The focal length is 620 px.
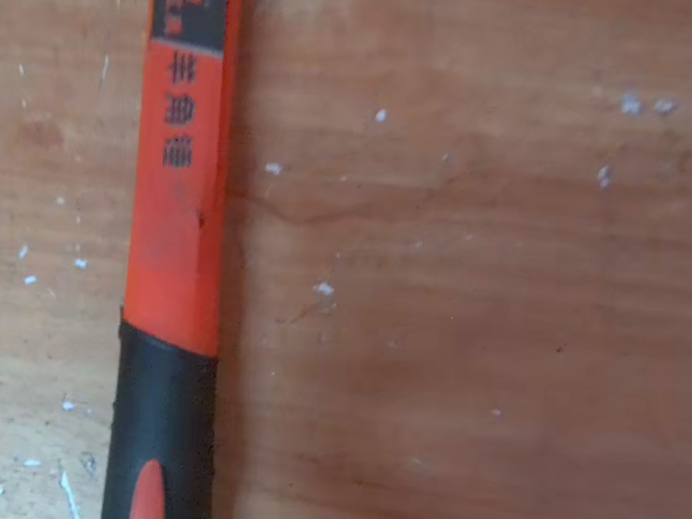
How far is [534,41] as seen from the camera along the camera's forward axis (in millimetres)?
148

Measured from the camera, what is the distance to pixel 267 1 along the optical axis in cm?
14.5

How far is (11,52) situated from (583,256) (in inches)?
5.33

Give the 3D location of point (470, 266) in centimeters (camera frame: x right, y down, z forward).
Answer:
(2.6, 0.2, 14.5)

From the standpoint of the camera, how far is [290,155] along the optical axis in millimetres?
143

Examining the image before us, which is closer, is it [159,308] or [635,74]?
[159,308]

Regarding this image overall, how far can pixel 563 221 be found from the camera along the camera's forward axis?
0.147m

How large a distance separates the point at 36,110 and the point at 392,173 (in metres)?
0.082

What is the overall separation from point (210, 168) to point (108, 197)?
0.029m

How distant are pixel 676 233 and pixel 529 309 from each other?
33 millimetres

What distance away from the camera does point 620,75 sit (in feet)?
0.490

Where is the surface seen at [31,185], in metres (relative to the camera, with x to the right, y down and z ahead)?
(-0.074, -0.016, 0.138)

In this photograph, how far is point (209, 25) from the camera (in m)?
0.129

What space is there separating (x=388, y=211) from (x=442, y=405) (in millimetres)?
42

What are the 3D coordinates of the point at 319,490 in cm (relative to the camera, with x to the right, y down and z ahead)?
(-0.6, 5.0, 14.0)

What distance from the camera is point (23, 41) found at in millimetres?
140

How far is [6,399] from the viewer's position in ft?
0.445

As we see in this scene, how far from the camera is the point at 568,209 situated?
14.7cm
